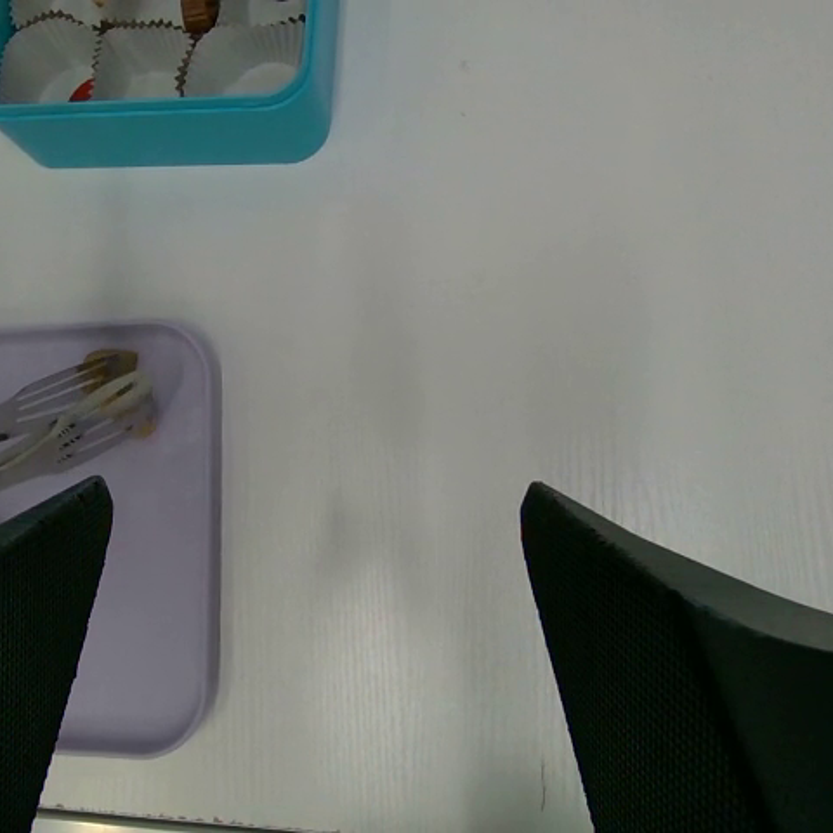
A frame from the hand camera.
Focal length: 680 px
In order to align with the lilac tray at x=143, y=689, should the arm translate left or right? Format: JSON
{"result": "left"}
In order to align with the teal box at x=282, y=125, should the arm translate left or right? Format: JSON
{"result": "left"}
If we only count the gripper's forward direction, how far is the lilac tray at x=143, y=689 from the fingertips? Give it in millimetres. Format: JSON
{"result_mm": 31}
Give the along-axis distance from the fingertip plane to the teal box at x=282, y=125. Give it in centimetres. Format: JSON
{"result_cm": 24.2}
